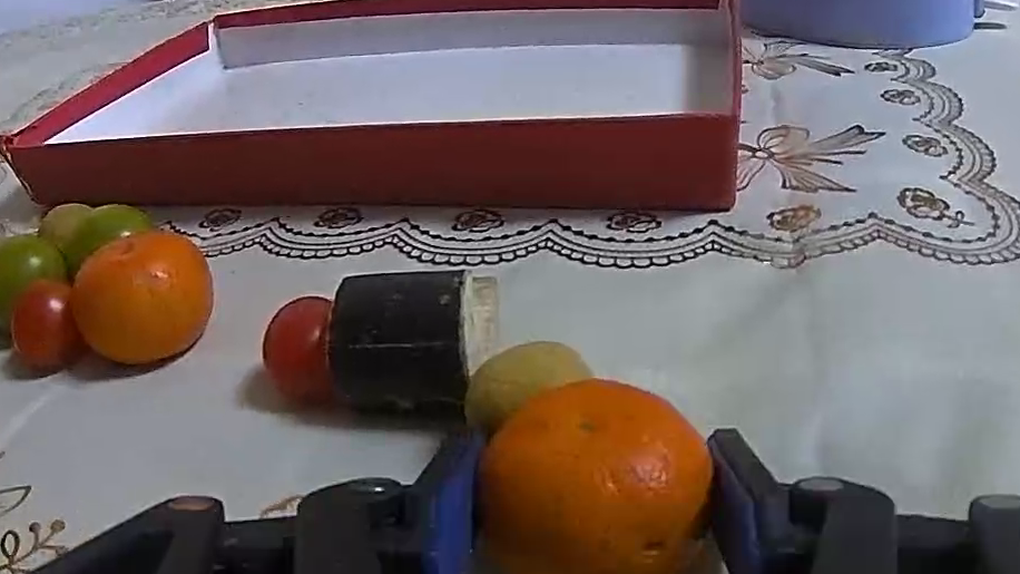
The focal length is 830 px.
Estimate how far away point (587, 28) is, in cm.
43.8
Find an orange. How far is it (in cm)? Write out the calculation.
Location: (597, 506)
Opposite edges: (480, 481), (707, 508)
Apparent size = sqrt((707 - 480)^2 + (508 - 481)^2) = 229 px
Physical size: about 3.4 cm
Distance from the camera = focal length * physical size / apparent size = 830 * 3.4 / 229 = 12.3 cm
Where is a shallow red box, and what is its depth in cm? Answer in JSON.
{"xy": [396, 163], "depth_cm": 28.2}
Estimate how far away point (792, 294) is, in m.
0.228
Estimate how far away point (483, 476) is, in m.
0.121
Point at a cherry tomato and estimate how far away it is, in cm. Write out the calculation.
Location: (298, 349)
Opposite edges: (295, 300), (301, 408)
Apparent size = sqrt((301 - 295)^2 + (408 - 300)^2) = 108 px
Physical size: about 2.7 cm
Distance from the camera = focal length * physical size / apparent size = 830 * 2.7 / 108 = 20.8 cm
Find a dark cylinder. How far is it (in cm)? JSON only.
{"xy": [405, 339], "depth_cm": 18.1}
